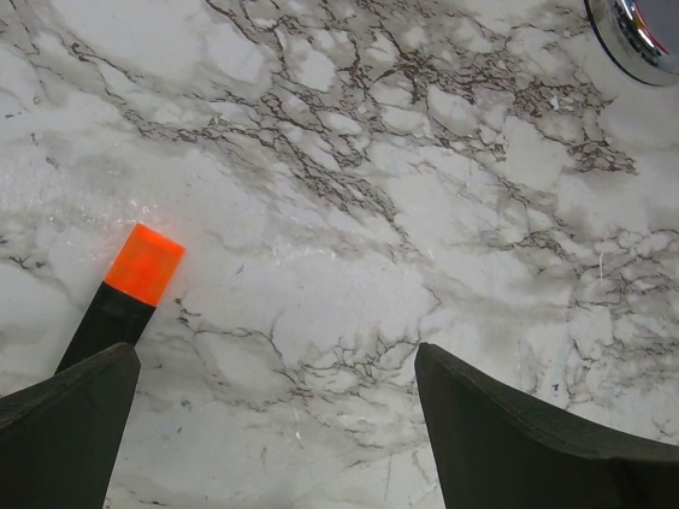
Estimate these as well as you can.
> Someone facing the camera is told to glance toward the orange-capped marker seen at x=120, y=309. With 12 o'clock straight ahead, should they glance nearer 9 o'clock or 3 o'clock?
3 o'clock.
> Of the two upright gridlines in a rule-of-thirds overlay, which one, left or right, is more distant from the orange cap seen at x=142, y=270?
Right.
